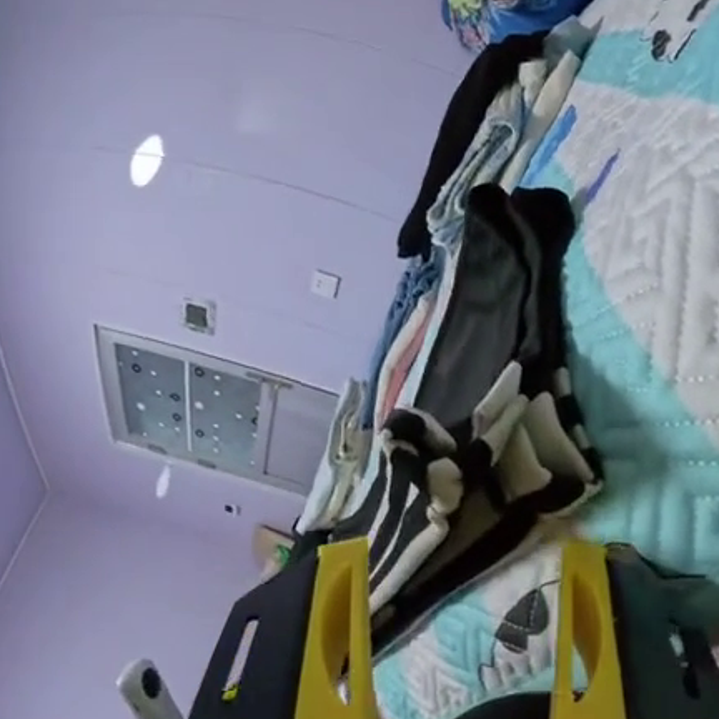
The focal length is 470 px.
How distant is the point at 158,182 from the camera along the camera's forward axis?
1983 mm

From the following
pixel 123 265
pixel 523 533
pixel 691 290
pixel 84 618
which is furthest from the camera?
pixel 84 618

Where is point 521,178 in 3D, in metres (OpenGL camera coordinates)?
(0.177, 0.226, -0.549)

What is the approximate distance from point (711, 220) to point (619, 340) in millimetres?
55

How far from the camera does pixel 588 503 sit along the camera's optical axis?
0.158 meters

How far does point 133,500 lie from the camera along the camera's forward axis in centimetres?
346.1

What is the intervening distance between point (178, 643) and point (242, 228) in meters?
2.746

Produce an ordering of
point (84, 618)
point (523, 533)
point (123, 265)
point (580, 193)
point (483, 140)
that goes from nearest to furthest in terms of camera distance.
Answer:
point (523, 533) < point (580, 193) < point (483, 140) < point (123, 265) < point (84, 618)

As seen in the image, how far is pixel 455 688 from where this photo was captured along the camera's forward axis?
230mm

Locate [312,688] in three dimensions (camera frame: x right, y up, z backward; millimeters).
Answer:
(-11, -53, -66)

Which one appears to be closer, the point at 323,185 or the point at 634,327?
the point at 634,327

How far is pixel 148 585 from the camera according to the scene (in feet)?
10.539

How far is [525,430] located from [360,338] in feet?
6.852

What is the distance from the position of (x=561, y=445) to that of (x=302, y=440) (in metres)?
2.657

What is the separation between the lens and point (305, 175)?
188.0cm

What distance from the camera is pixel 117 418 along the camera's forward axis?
293.6 centimetres

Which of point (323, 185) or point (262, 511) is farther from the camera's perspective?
point (262, 511)

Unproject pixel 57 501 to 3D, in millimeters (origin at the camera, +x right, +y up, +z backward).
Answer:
(-2632, -944, -3591)

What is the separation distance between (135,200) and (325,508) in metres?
1.671

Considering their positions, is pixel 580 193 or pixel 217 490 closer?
pixel 580 193

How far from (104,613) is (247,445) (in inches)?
69.89

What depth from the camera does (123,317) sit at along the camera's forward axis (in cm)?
244.1

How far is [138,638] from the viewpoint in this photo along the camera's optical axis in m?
2.877
